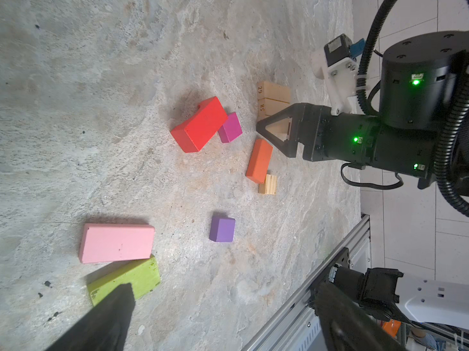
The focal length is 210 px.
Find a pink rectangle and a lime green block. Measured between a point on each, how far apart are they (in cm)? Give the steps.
Pink rectangle: at (111, 242), depth ≈ 19.2 cm
Lime green block: at (140, 271), depth ≈ 21.0 cm
Gap in the image plane ≈ 3.8 cm
Depth gap = 21.0 - 19.2 = 1.8 cm
Total distance = sqrt(gap in the image plane^2 + depth gap^2) = sqrt(3.8^2 + 1.8^2) = 4.2 cm
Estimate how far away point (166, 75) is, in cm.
23.9
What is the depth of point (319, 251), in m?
0.499
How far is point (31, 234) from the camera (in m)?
0.168
